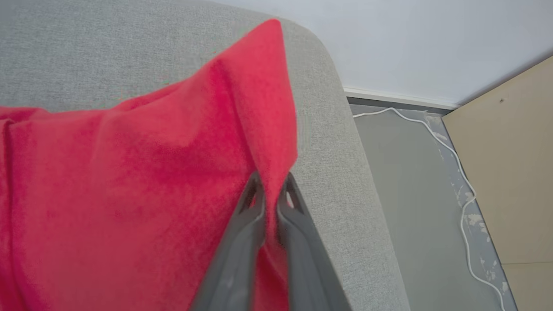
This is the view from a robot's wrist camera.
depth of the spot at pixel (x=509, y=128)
approximately 0.708 m
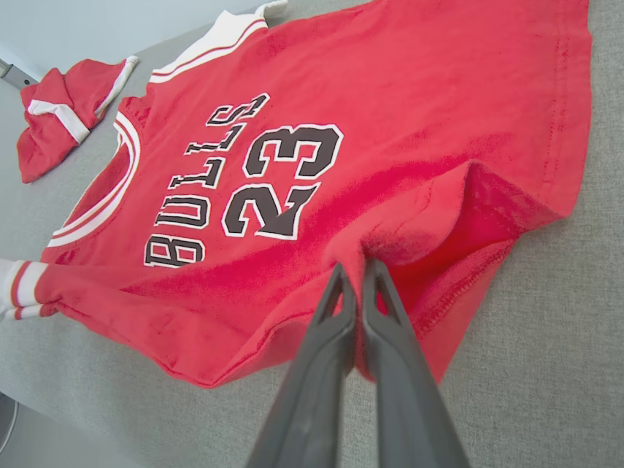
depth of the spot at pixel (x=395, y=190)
approximately 0.188 m
